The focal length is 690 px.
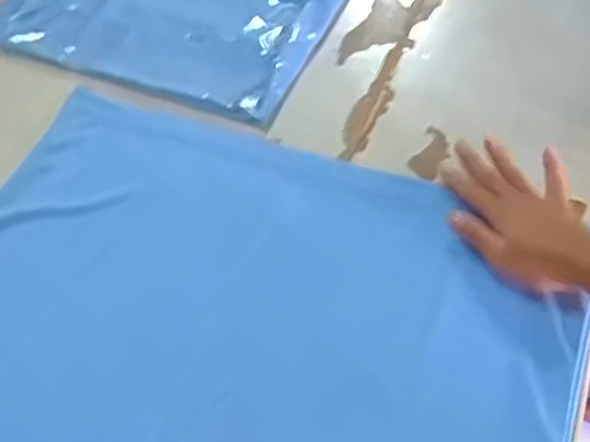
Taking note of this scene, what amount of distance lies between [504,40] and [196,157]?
0.357 meters

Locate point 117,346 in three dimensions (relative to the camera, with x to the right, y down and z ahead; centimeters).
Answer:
(-15.0, 10.6, 59.6)

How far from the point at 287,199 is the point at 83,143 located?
195mm

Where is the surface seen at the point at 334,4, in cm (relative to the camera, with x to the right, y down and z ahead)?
(3.9, -21.9, 69.0)

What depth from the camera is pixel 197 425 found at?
1.926 feet

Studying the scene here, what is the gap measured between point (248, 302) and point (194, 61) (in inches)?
9.48

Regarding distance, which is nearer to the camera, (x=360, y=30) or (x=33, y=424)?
(x=33, y=424)

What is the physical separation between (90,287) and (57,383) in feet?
0.273

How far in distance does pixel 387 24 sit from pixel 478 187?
0.737 ft

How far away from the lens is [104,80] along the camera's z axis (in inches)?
26.52

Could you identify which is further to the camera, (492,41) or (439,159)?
(492,41)

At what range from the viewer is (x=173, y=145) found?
0.580 meters

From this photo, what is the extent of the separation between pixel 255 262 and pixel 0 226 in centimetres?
21.4

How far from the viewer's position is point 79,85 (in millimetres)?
669

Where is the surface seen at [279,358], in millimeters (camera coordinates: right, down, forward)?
(-13, 114, 581)

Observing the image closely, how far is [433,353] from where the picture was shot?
1.775 feet

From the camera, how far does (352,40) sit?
0.690m

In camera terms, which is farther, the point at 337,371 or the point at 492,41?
the point at 492,41

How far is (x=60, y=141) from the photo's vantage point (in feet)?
2.052

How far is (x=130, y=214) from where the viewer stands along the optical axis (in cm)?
58.2

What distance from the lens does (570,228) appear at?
1.623 feet
